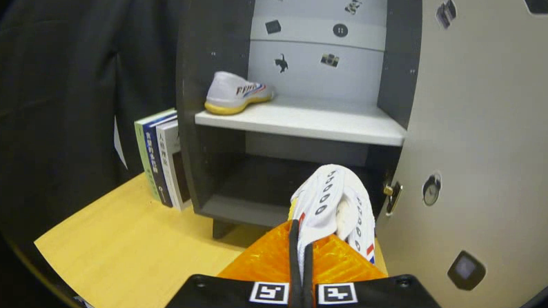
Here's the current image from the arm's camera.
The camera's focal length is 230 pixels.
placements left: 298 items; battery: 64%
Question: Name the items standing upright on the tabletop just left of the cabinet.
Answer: They are a few books standing side by side.

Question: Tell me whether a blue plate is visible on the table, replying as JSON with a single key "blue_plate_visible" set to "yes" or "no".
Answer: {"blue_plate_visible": "no"}

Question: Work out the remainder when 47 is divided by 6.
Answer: The remainder is 5

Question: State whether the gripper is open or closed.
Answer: The gripper is closed around a white shoe.

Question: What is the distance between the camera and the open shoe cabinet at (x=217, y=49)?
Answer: approx. 36.6 cm

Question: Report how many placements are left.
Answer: There are 298 items left to place.

